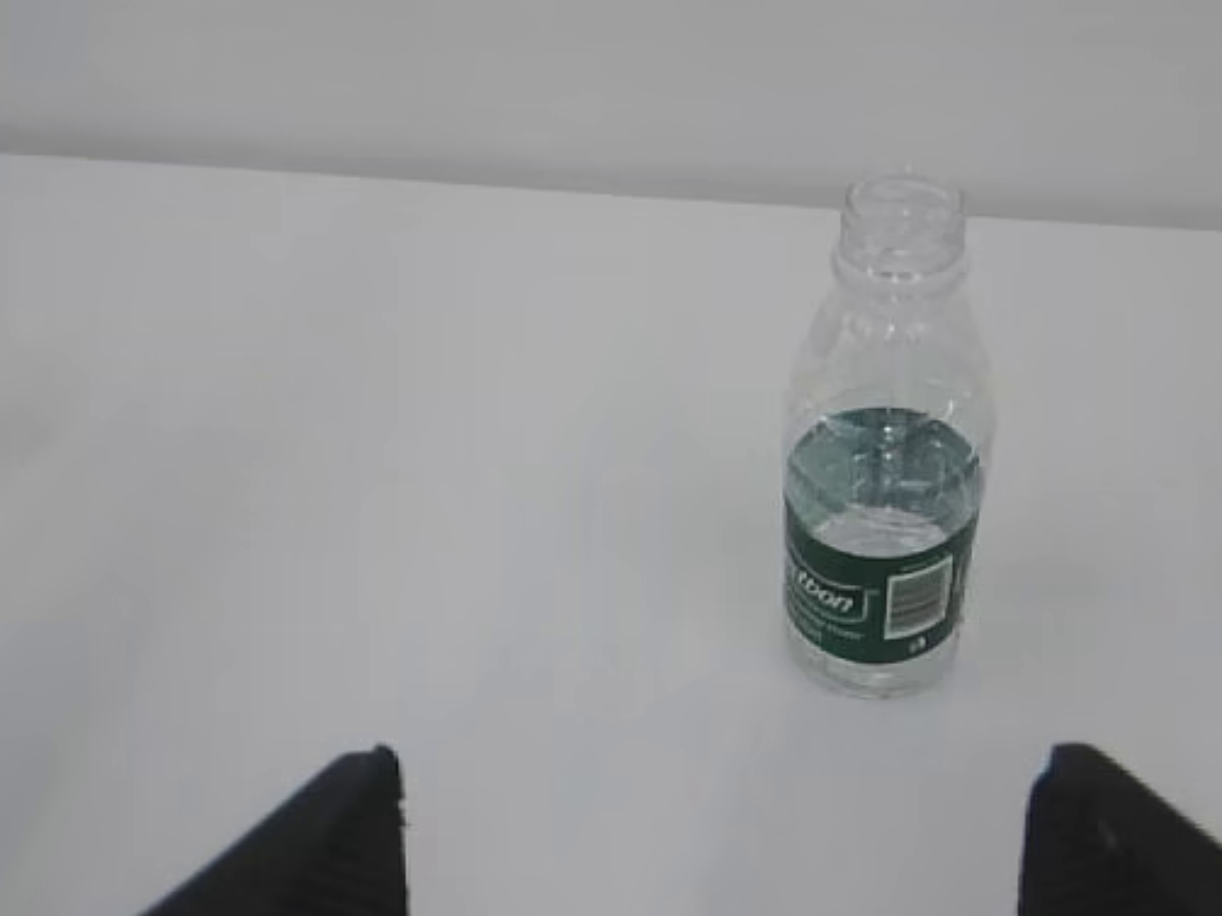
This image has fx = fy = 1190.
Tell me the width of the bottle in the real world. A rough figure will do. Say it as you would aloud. six centimetres
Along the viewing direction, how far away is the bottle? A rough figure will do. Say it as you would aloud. thirty-two centimetres
